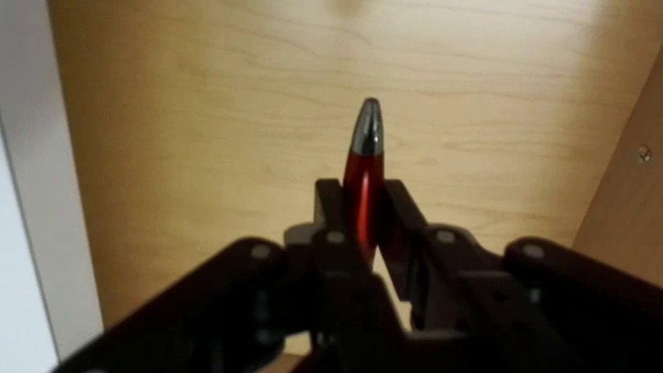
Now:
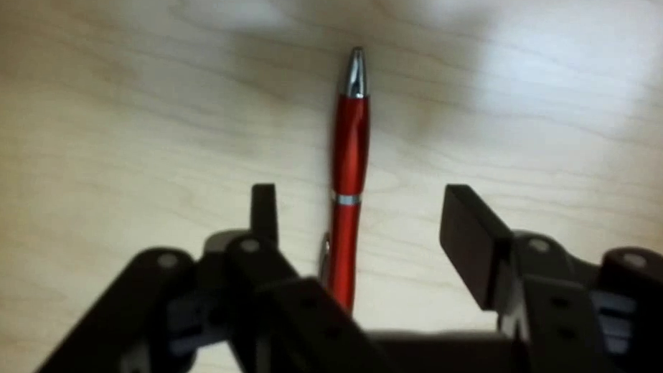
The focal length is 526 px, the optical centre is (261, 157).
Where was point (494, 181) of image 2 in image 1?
[454, 134]
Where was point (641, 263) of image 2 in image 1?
on the gripper
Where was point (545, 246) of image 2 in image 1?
on the gripper
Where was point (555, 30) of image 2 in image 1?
[475, 41]
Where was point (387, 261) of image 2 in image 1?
hidden
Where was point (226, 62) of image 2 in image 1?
[281, 86]
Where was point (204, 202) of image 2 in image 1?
[279, 171]
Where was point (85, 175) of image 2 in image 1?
[204, 163]
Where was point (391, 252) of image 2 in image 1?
hidden
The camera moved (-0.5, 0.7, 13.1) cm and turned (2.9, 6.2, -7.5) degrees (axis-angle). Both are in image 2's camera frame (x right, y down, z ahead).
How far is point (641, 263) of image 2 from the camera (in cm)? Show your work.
Same point in image 1: it moves with the camera, so can't triangulate
Estimated depth ≈ 11.4 cm
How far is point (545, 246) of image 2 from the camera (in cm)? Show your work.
Same point in image 1: it moves with the camera, so can't triangulate
Estimated depth ≈ 12.3 cm
